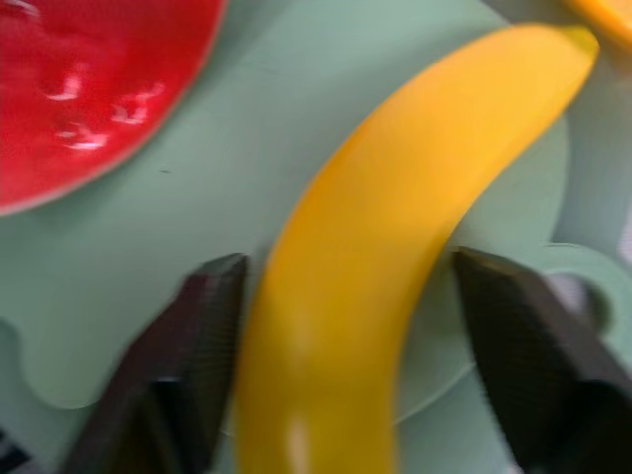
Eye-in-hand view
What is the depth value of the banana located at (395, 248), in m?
0.086 m.

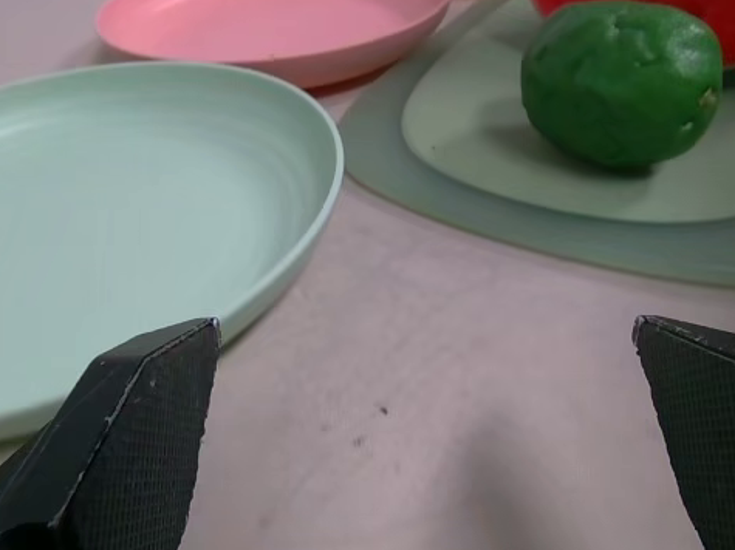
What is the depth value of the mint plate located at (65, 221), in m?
0.215 m.

